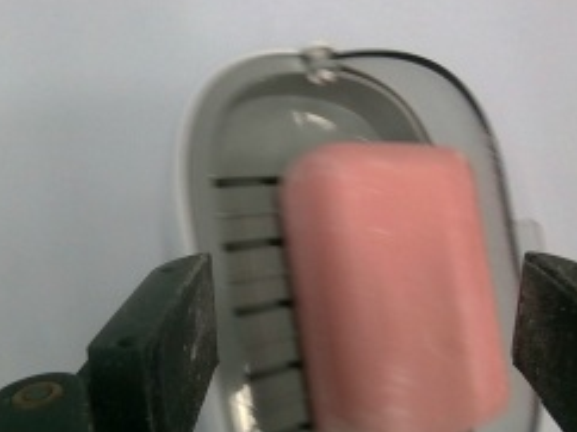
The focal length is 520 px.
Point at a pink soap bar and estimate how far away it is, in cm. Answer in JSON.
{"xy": [385, 237], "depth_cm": 12.1}
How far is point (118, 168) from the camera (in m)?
0.172
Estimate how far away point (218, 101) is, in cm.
12.4
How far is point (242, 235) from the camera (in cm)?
12.7
